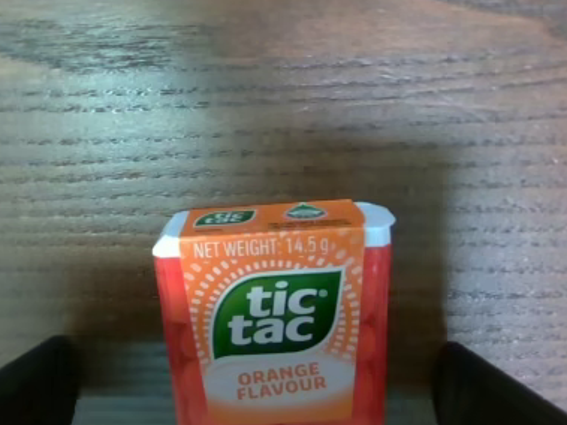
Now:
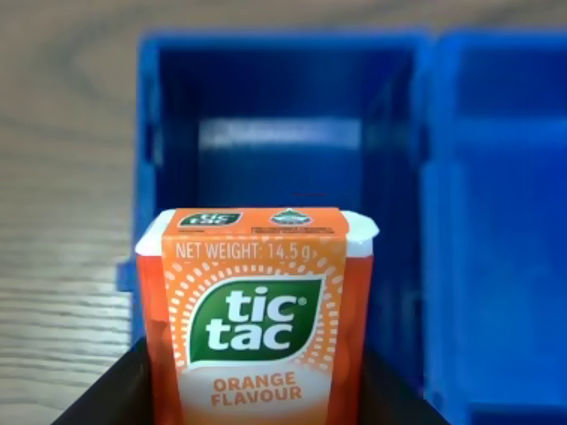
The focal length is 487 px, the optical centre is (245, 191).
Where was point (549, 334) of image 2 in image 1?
out of view
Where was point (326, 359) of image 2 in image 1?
moved
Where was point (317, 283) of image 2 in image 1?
moved
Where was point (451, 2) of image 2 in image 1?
out of view
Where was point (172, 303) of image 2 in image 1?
moved
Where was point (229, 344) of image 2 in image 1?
moved
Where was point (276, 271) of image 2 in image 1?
moved
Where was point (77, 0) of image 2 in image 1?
out of view
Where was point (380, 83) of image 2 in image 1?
out of view
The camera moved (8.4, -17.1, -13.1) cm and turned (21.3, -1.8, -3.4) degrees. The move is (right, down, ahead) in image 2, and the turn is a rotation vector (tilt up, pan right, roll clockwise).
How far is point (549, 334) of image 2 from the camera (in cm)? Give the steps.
Match in image 1: out of view, so can't triangulate
Depth ≈ 22.1 cm
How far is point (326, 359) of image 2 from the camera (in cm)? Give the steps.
Match in image 1: it moved, so can't triangulate
Depth ≈ 7.1 cm
